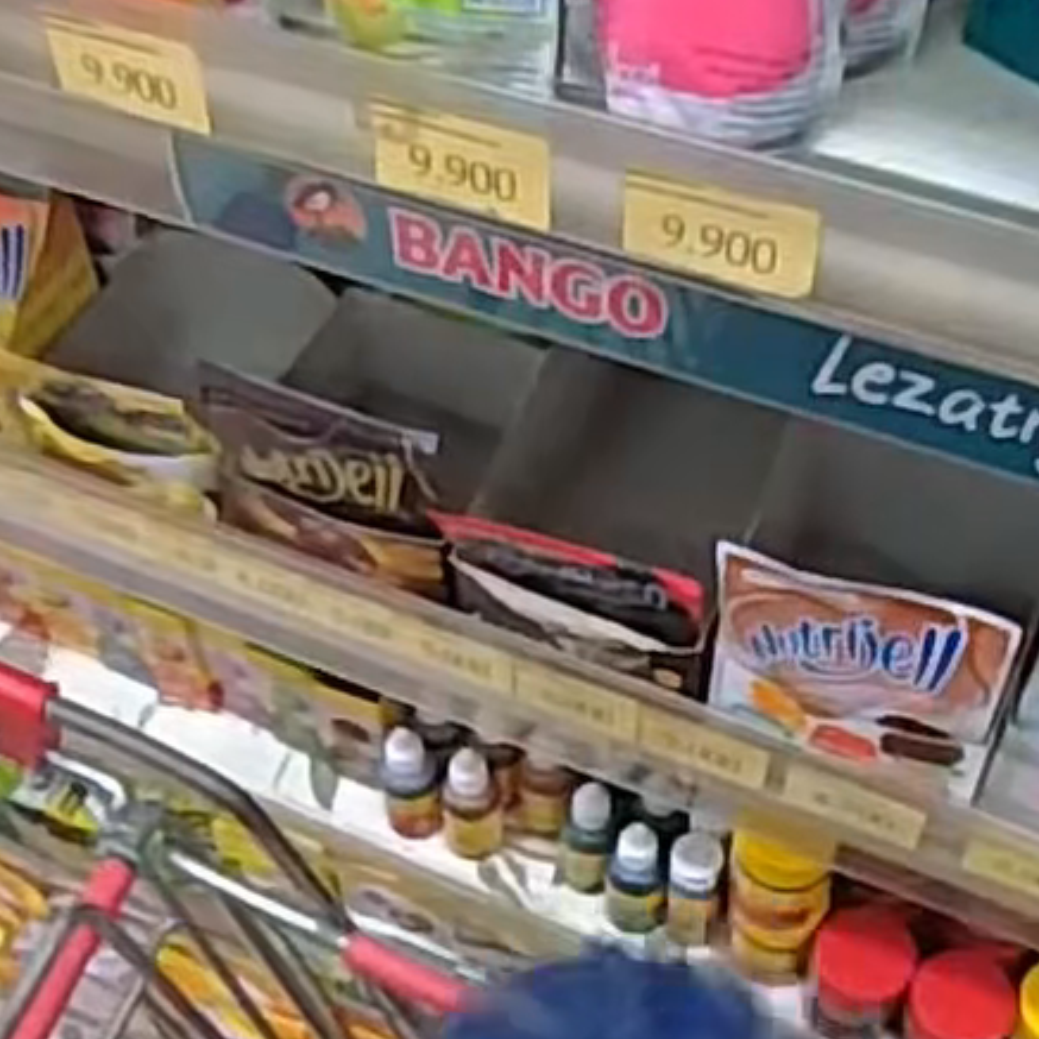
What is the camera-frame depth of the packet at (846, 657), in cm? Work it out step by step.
Edge pixels: (715, 621), (1000, 714)
True size across the line of sight: about 10.1 cm
Size in pixels = sqrt((1000 - 715)^2 + (714 - 621)^2) = 300 px
Focal length: about 1630 px
Distance from the camera = focal length * true size / size in pixels = 1630 * 10.1 / 300 = 54.9 cm
